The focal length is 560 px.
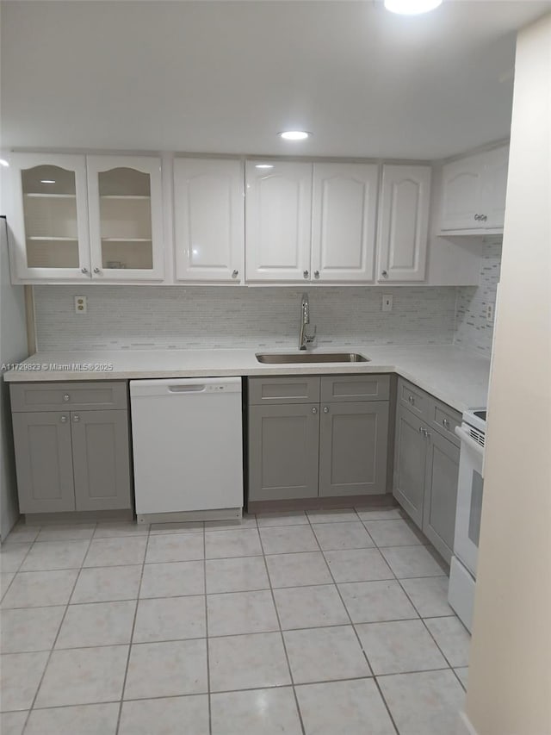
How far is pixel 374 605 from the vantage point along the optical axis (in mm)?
2566

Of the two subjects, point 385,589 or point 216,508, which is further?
point 216,508

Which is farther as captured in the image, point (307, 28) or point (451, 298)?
point (451, 298)

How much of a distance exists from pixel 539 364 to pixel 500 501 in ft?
1.46

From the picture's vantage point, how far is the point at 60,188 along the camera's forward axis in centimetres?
318

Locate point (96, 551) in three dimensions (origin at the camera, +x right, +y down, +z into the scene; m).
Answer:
(-0.96, 0.99, 3.01)

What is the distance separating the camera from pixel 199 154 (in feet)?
10.6

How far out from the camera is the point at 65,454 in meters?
3.16

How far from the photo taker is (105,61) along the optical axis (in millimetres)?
1726

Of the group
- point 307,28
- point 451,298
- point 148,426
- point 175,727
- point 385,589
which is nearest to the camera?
point 307,28

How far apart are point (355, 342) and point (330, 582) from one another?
5.54 ft

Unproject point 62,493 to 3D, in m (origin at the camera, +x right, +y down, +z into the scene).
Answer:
(-1.22, 0.72, 3.21)

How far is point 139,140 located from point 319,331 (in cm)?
166

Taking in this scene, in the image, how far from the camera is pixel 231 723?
1.92 m

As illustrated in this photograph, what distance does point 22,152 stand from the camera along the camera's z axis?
3.10 m

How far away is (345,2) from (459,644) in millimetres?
2315

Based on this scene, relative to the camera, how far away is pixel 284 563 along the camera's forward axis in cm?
291

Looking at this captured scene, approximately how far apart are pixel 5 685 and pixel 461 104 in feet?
9.16

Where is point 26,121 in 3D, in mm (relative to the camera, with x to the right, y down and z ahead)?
(-1106, -1093, 2496)

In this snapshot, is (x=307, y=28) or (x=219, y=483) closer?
(x=307, y=28)

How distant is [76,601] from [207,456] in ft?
3.33

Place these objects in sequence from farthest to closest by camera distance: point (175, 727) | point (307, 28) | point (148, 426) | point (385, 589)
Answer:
point (148, 426) > point (385, 589) > point (175, 727) > point (307, 28)

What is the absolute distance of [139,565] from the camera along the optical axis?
288 centimetres
